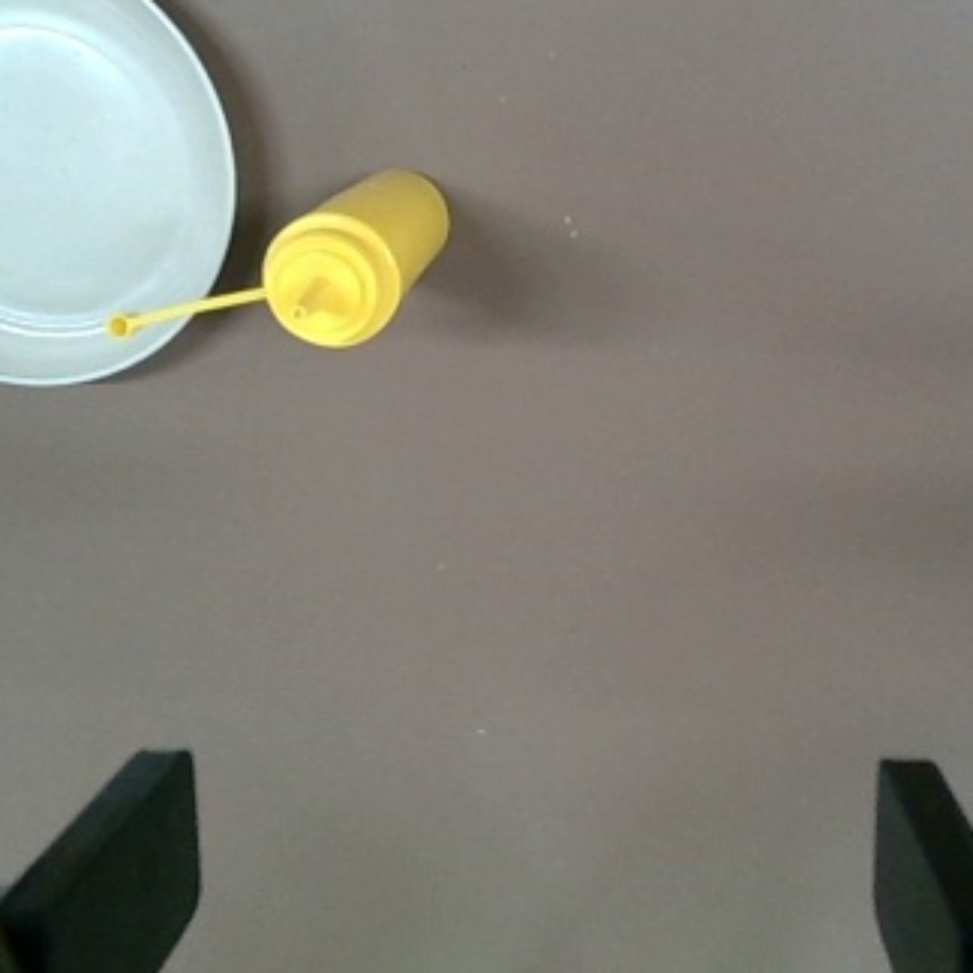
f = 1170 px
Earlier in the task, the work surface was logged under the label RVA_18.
Question: How far must I push the gripper forward so the fingertips line up with the yellow squeeze bottle at 349,262? Tell me briefly.
Answer: About 23.7cm.

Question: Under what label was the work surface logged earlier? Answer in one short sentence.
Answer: The work surface was logged under the label RVA_18.

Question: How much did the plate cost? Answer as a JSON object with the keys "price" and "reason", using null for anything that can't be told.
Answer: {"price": null, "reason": "The photo does not show what the plate cost."}

Question: Work out how far left or right the yellow squeeze bottle at 349,262 is from the claw. Tell me briefly.
Answer: From here, 7.9cm left.

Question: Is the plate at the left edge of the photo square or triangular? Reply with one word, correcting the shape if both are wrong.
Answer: Round

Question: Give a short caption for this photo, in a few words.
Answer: Yellow squeeze bottle beside a pale plate

